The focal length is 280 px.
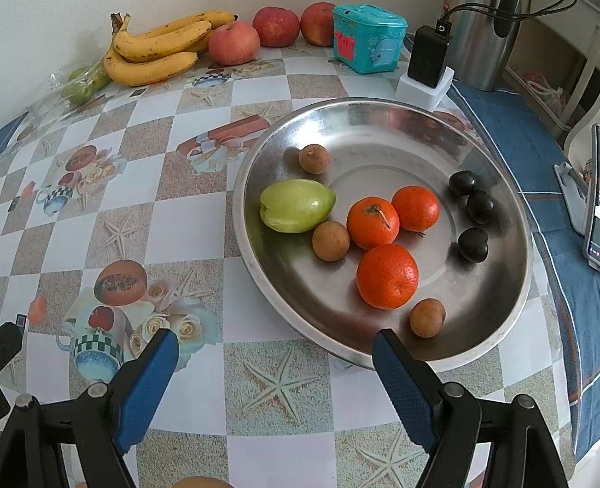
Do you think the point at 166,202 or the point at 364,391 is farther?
the point at 166,202

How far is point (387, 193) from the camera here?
228 millimetres

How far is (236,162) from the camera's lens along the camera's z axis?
24.4cm

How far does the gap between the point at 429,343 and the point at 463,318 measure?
1.44 inches

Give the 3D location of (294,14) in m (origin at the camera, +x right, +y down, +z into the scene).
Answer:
(0.003, -0.358, 0.335)

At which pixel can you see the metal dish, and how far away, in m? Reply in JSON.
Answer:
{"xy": [500, 308], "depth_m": 0.157}

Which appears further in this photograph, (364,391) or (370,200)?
(370,200)

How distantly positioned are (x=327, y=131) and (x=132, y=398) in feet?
0.804

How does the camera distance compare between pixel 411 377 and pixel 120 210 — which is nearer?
pixel 411 377

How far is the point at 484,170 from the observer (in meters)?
0.214

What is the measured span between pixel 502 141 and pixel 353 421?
1.151 feet

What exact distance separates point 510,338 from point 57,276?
397 millimetres

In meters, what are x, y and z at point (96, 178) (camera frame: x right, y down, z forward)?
(-0.218, -0.075, 0.244)

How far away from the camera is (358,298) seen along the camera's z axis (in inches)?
7.29

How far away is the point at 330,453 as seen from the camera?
0.138 m

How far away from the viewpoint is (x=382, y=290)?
15.8 cm

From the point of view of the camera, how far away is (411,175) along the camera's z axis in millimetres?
238

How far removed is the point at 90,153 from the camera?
264 millimetres

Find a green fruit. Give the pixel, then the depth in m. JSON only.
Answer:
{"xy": [298, 205], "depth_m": 0.184}
